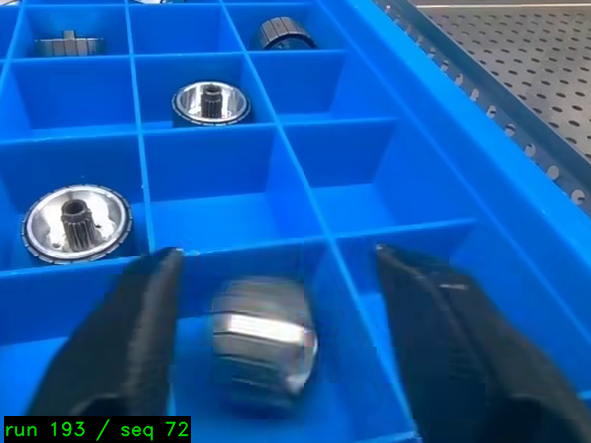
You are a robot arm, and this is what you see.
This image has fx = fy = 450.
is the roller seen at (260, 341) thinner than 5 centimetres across yes
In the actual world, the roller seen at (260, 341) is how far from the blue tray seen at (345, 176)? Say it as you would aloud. ten centimetres
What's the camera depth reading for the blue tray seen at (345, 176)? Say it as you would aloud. nineteen centimetres
